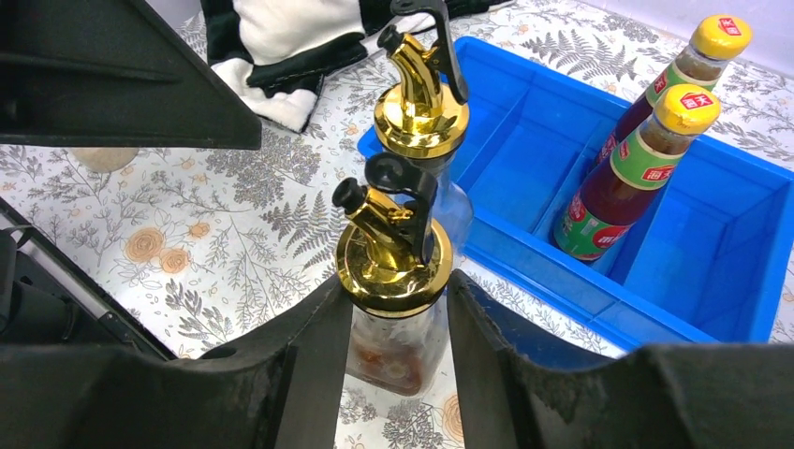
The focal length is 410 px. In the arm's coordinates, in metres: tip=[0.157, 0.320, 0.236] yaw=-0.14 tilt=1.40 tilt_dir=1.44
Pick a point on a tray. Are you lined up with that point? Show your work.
Tray: pixel (684, 284)
Spot straight below the gripper: (398, 278)
Gap right in the picture ≈ 0.269 m
Gap up in the picture ≈ 0.088 m
Picture right, in the arm's axes = (cos(yaw), sin(yaw)) = (cos(-0.14), sin(-0.14)) = (0.990, -0.140)
Picture up, in the arm's axes = (-sin(yaw), cos(yaw)) = (0.140, 0.990)
Move = gap right · picture right + gap up · picture up = 0.269 · (0.990, -0.140) + 0.088 · (0.140, 0.990) = (0.279, 0.049) m
New position = tip + move = (0.157, 0.320) + (0.279, 0.049) = (0.436, 0.369) m
Length of the move = √(0.279² + 0.049²) = 0.283 m
Lined up (within 0.02 m)? 0.283 ≥ 0.02, so no
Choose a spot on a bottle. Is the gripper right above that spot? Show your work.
Bottle: pixel (619, 189)
Spot straight below the gripper: (398, 278)
Gap right in the picture ≈ 0.159 m
Gap up in the picture ≈ 0.114 m
Picture right, in the arm's axes = (cos(yaw), sin(yaw)) = (cos(-0.14), sin(-0.14)) = (0.990, -0.140)
Picture up, in the arm's axes = (-sin(yaw), cos(yaw)) = (0.140, 0.990)
Move = gap right · picture right + gap up · picture up = 0.159 · (0.990, -0.140) + 0.114 · (0.140, 0.990) = (0.173, 0.091) m
New position = tip + move = (0.157, 0.320) + (0.173, 0.091) = (0.330, 0.411) m
Length of the move = √(0.173² + 0.091²) = 0.195 m
Lined up (within 0.02 m)? 0.195 ≥ 0.02, so no
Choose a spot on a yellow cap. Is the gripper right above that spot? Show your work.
Yellow cap: pixel (720, 39)
Spot straight below the gripper: (398, 278)
Gap right in the picture ≈ 0.214 m
Gap up in the picture ≈ 0.186 m
Picture right, in the arm's axes = (cos(yaw), sin(yaw)) = (cos(-0.14), sin(-0.14)) = (0.990, -0.140)
Picture up, in the arm's axes = (-sin(yaw), cos(yaw)) = (0.140, 0.990)
Move = gap right · picture right + gap up · picture up = 0.214 · (0.990, -0.140) + 0.186 · (0.140, 0.990) = (0.238, 0.154) m
New position = tip + move = (0.157, 0.320) + (0.238, 0.154) = (0.395, 0.474) m
Length of the move = √(0.238² + 0.154²) = 0.283 m
Lined up (within 0.02 m)? 0.283 ≥ 0.02, so no
